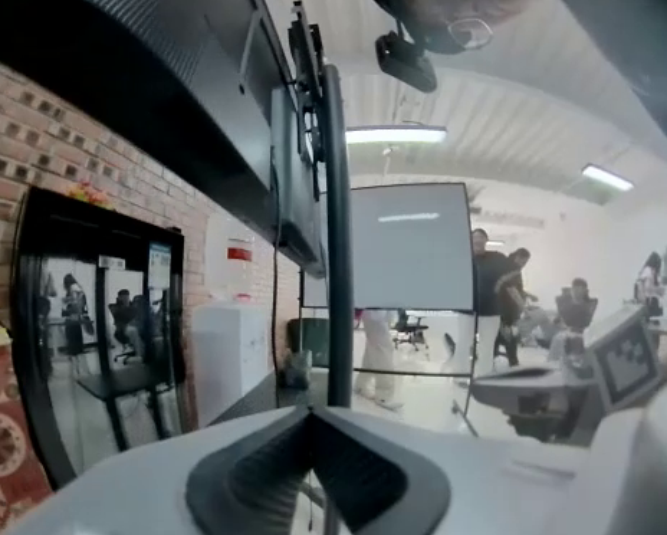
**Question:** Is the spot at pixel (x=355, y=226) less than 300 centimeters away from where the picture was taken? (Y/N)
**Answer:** Y

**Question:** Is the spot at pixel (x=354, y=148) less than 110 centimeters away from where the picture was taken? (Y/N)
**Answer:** N

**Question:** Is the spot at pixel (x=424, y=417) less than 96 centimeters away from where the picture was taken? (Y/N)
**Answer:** N

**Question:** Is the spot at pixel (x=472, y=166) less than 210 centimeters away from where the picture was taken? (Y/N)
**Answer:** N

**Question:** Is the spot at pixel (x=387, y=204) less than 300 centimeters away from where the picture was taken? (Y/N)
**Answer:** Y

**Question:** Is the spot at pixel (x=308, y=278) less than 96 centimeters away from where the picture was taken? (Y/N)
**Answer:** N

